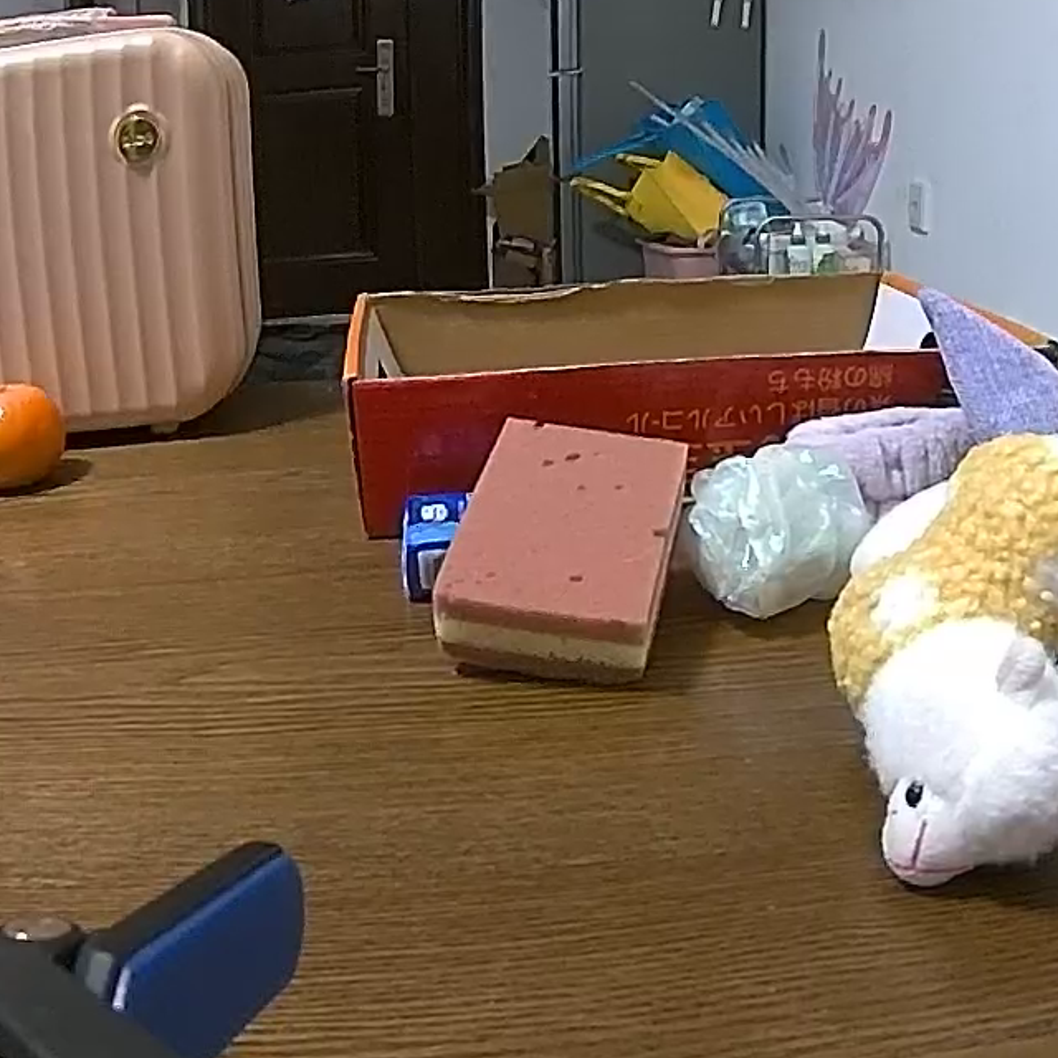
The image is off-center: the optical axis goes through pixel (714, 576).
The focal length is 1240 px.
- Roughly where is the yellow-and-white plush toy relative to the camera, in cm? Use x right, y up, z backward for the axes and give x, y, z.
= (7.4, -0.9, -32.8)
